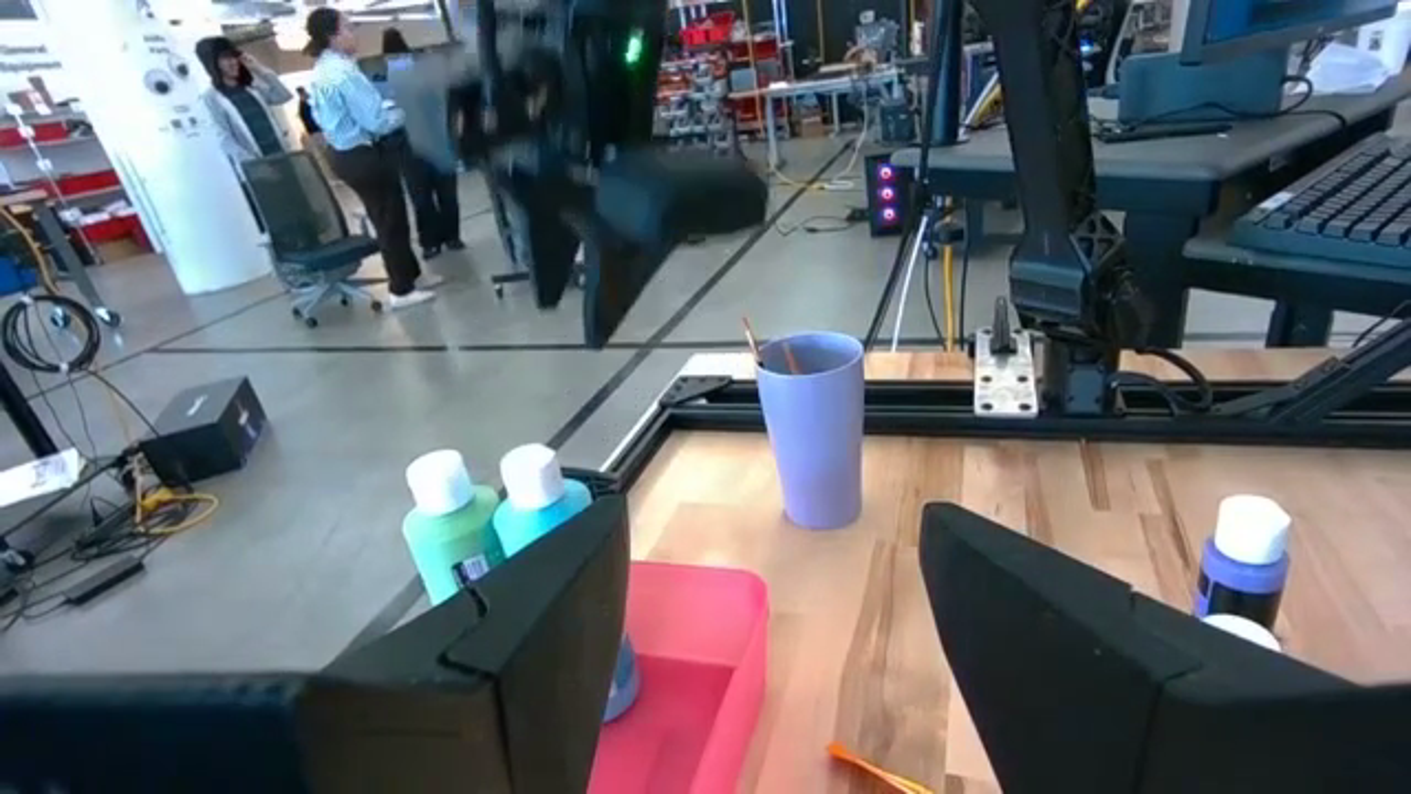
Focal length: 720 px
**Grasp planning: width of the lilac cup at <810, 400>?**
It measures about 6.5 centimeters.

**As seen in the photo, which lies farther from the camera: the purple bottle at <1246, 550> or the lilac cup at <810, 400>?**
The lilac cup is deeper.

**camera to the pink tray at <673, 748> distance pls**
Looks like 38.1 centimeters.

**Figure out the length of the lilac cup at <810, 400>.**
Somewhere around 14.3 centimeters.

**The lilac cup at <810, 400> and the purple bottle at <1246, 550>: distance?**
roughly 24.6 centimeters

